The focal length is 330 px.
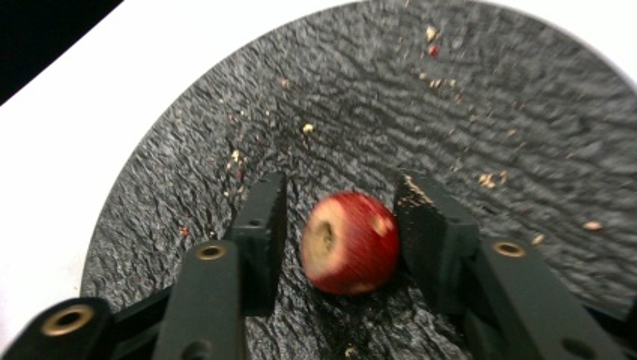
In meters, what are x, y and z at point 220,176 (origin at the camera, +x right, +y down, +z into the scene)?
(-0.047, -0.002, 0.156)

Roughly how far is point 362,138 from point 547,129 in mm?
64

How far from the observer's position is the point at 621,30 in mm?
129

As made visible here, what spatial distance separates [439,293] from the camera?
71 millimetres

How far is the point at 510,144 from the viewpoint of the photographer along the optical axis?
0.11 metres

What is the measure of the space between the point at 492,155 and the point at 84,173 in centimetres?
25.2

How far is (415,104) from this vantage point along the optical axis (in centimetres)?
13.3

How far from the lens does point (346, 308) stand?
0.10m

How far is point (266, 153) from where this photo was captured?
0.15 metres

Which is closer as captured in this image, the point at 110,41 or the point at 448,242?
the point at 448,242

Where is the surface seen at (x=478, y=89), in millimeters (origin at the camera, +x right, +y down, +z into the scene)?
(60, -34, 121)

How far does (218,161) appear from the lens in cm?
16.2

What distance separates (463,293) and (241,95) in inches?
5.73

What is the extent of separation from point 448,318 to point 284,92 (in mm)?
125

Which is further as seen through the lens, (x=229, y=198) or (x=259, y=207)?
(x=229, y=198)

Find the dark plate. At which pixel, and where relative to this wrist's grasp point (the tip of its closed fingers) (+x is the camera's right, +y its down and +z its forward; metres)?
(467, 98), offset (0.047, -0.037, 0.009)

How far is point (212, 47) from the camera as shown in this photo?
0.25m

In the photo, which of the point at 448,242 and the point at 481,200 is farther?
the point at 481,200
